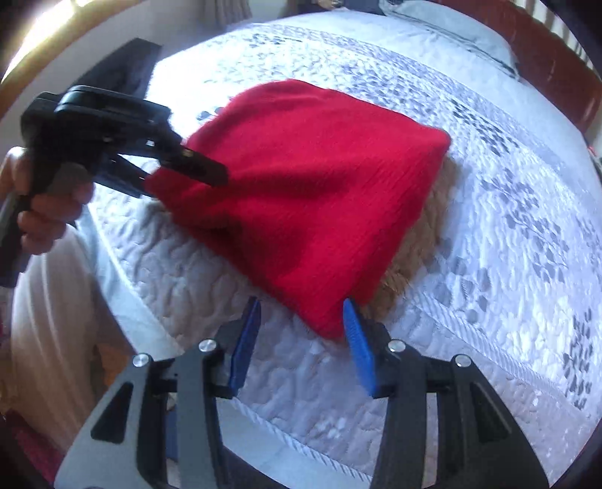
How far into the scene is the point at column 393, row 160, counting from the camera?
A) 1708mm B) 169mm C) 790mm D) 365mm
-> B) 169mm
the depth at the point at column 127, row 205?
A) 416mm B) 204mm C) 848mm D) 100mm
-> B) 204mm
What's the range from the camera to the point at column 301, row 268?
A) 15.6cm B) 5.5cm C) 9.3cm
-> A) 15.6cm
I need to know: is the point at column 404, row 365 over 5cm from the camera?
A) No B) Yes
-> B) Yes
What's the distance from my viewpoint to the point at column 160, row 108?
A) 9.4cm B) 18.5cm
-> A) 9.4cm
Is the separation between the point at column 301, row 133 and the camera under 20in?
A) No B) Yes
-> B) Yes
